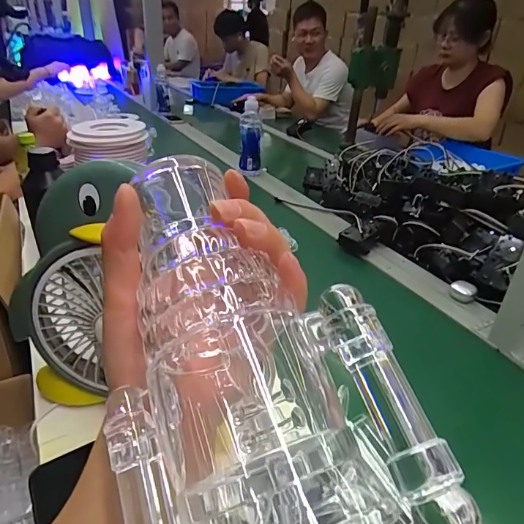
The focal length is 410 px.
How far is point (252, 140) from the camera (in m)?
1.25
